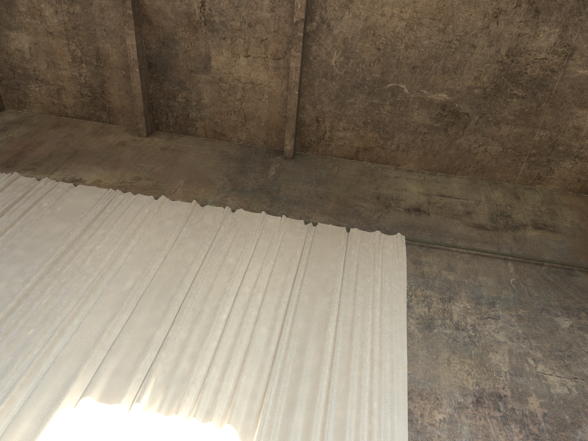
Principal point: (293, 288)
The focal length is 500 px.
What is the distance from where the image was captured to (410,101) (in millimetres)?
9877

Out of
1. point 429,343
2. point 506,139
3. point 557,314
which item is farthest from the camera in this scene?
point 506,139

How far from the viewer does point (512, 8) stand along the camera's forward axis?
8629 mm

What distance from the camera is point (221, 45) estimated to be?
9776mm

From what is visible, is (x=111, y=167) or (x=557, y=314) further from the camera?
(x=111, y=167)

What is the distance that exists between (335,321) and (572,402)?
3.11 m

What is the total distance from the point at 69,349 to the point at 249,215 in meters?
3.75

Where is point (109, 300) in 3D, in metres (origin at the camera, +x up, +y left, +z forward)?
(-0.16, 2.46, 6.72)

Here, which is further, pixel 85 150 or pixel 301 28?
pixel 85 150

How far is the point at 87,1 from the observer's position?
966 centimetres

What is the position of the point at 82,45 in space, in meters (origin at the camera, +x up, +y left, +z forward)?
(4.93, 4.28, 10.21)

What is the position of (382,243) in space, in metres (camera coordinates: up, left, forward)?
(0.74, -1.45, 8.30)

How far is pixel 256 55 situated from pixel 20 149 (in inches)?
198

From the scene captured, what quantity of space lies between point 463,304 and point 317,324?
237cm

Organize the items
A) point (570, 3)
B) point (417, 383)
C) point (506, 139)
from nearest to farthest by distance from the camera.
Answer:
point (417, 383)
point (570, 3)
point (506, 139)

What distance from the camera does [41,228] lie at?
782 centimetres

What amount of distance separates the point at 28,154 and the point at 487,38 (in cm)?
888

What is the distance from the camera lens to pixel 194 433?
5307 mm

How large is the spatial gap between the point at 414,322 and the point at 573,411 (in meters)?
2.20

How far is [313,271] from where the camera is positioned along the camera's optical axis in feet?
24.8

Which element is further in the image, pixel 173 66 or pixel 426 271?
pixel 173 66

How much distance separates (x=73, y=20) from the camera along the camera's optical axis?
9936 mm

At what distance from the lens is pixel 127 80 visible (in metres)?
10.5
